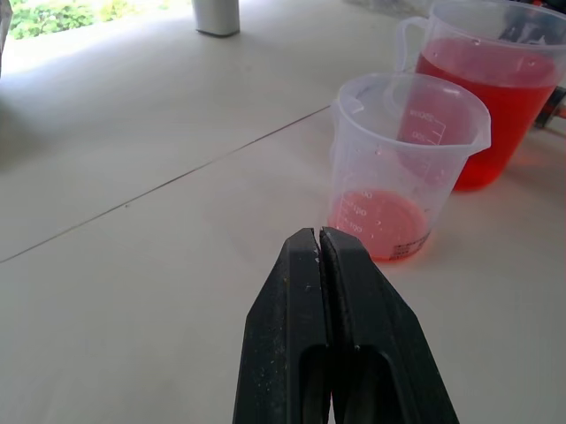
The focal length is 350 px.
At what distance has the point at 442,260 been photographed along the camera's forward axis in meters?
0.210

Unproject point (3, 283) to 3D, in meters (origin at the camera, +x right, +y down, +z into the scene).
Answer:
(-0.157, 0.038, 0.191)

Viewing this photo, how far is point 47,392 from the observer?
153mm

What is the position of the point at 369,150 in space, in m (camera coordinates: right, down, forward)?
(0.041, -0.031, 0.169)

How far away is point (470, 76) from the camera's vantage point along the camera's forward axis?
0.690 ft

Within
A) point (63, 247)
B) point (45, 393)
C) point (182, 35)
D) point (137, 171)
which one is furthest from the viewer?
point (182, 35)

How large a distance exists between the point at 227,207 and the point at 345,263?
0.563 feet

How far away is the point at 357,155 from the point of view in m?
0.175

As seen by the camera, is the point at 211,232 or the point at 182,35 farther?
the point at 182,35

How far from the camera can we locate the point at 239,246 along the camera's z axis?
0.213 meters

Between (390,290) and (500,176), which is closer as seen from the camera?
(390,290)

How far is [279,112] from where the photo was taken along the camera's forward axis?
0.319 meters

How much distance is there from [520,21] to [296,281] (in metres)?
0.278

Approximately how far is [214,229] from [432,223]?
5.24 inches

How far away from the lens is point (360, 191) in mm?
187

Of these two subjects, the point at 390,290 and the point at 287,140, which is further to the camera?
the point at 287,140

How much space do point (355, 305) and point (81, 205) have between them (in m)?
0.226

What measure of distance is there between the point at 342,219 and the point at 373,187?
3.1 centimetres

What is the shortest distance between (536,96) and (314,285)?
0.228m

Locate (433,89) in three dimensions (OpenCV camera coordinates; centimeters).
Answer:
(8.6, -7.2, 20.0)

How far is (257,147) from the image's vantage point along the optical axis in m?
0.282

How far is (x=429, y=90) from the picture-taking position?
0.659 ft

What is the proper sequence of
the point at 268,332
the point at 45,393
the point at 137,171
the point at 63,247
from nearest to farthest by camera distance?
1. the point at 268,332
2. the point at 45,393
3. the point at 63,247
4. the point at 137,171
